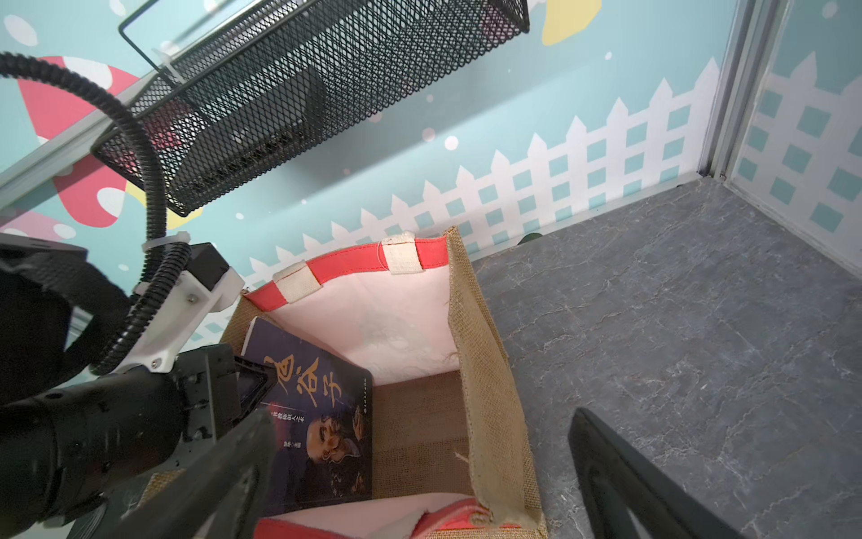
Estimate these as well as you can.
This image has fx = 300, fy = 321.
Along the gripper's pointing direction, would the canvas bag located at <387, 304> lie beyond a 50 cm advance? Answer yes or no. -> No
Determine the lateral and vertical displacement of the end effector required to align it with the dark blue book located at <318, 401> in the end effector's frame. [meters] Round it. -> Move 0.12 m left and 0.19 m down.
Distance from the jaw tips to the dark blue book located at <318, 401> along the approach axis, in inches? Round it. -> That'd be 7 in.
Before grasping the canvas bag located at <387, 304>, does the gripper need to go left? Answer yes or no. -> Yes
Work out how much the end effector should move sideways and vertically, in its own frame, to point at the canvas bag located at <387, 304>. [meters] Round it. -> It's 0.04 m left and 0.10 m down.
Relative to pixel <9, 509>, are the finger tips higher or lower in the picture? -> In the picture, the finger tips appear higher than pixel <9, 509>.
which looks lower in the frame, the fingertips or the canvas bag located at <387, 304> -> In the frame, the fingertips appear lower than the canvas bag located at <387, 304>.
